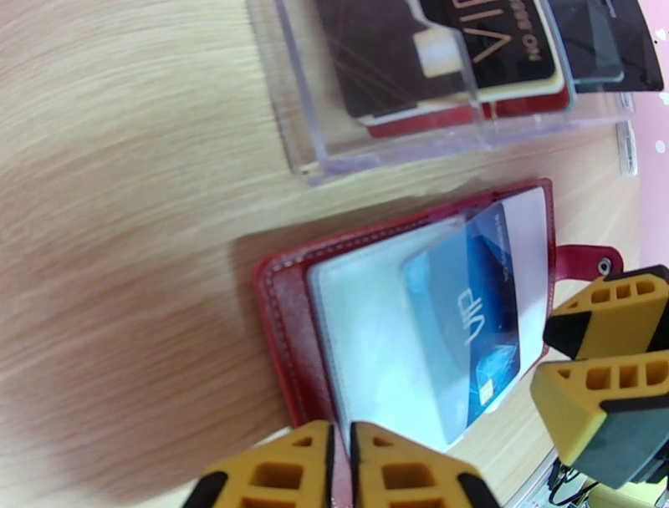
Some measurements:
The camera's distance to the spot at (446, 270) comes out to 11.1cm.
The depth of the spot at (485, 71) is 6.2cm.
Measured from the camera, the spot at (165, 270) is 7.5cm away.
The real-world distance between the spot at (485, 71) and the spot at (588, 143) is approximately 22.1cm.
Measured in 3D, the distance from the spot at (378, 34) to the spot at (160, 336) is 8.9cm.
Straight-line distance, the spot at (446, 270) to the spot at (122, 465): 11.8cm.
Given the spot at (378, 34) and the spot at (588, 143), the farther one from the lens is the spot at (588, 143).
